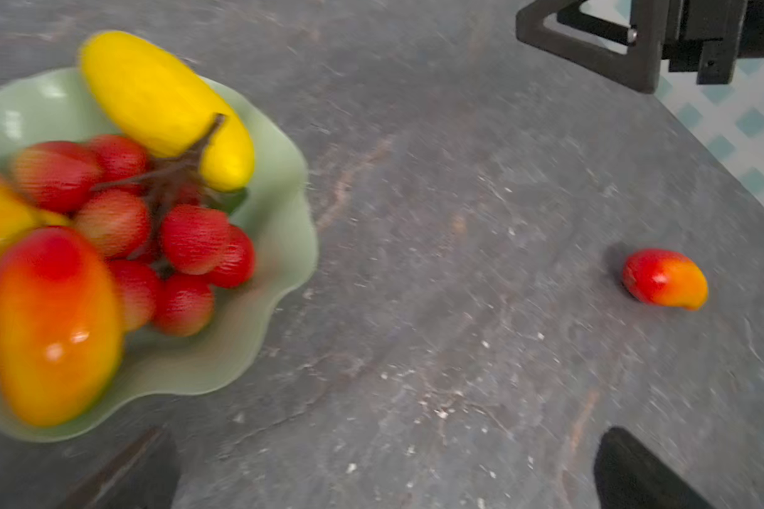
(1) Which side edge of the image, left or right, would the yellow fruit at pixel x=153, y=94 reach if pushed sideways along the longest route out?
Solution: Right
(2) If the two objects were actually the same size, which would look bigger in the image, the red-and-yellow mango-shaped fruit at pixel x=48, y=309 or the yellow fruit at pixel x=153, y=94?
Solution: The red-and-yellow mango-shaped fruit
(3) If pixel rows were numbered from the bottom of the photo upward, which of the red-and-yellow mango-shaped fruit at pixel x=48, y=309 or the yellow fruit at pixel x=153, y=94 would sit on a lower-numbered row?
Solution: The red-and-yellow mango-shaped fruit
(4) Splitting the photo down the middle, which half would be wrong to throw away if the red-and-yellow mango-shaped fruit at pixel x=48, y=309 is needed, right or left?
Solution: Left
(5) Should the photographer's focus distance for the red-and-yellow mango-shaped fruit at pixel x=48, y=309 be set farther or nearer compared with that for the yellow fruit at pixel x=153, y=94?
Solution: Nearer
